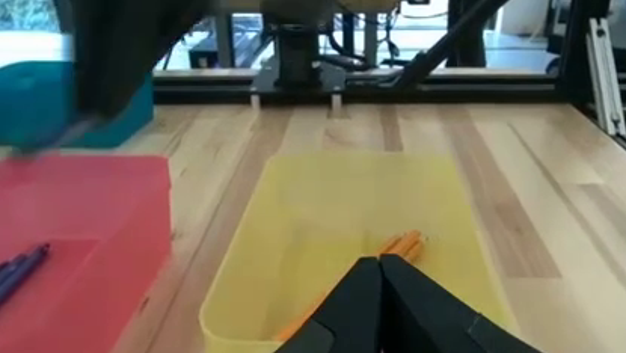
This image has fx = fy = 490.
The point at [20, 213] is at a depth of 36.3cm.
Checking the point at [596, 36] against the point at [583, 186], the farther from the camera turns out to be the point at [596, 36].
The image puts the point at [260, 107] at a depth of 65.7cm.
